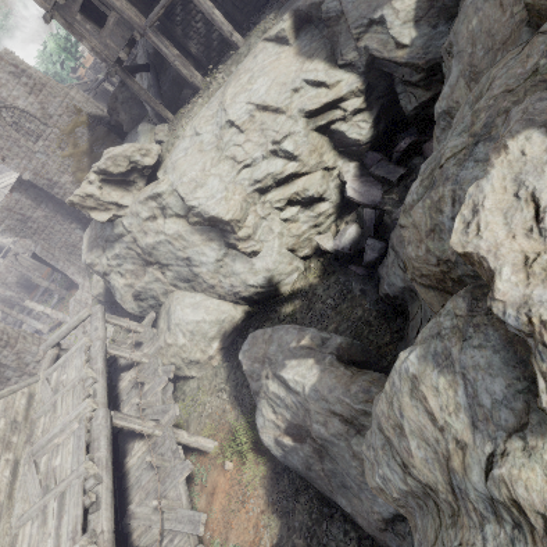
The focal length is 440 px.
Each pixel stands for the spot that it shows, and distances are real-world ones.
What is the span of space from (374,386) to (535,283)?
587 cm

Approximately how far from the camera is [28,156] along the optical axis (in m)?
28.5

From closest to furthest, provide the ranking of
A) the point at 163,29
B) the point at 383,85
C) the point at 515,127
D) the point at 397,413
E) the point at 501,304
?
the point at 501,304 < the point at 515,127 < the point at 397,413 < the point at 383,85 < the point at 163,29

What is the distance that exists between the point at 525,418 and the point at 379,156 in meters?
11.8

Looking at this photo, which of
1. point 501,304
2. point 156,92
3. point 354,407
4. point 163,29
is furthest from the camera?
point 163,29

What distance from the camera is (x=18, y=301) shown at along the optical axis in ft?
157

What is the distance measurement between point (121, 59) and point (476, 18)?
13.9m

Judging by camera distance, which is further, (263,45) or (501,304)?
(263,45)

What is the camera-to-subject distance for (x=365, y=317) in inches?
521

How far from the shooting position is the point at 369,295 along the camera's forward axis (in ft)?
43.8

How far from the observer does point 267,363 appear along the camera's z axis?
11.7 m

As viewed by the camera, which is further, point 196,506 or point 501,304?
point 196,506

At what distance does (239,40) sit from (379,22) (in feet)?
21.0

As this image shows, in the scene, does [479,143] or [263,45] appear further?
[263,45]

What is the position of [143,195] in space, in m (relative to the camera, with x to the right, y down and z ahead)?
(-4.95, -3.00, 16.69)

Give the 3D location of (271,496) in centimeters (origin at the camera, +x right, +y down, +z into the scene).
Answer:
(-8, 635, 1287)

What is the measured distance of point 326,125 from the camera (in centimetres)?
1464

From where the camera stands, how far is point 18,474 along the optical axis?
496 inches

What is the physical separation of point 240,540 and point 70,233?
2693 cm

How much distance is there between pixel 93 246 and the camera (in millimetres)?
20667

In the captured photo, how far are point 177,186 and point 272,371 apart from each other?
7967 millimetres

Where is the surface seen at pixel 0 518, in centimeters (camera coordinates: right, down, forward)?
(-706, 631, 1145)

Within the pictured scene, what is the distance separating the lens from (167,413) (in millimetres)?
14712
